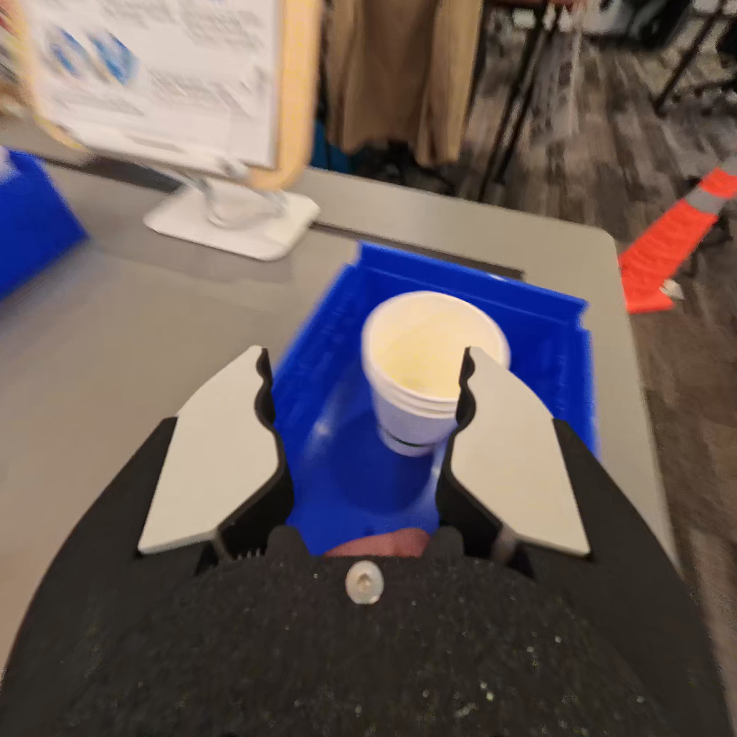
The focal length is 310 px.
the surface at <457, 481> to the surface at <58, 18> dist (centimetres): 55.5
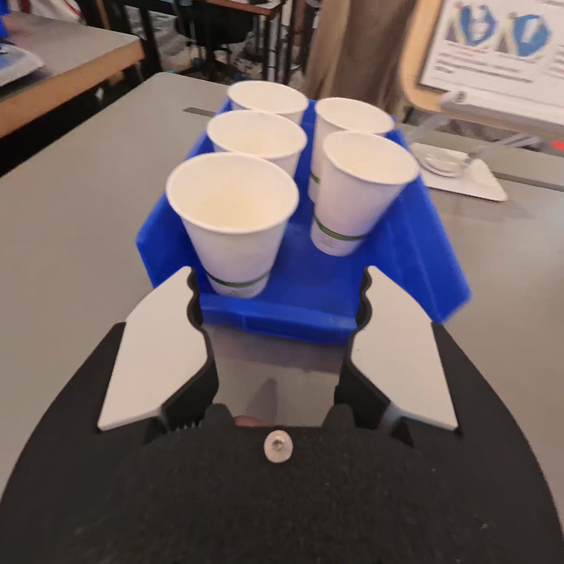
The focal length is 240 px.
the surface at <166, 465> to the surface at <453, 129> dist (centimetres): 359.1
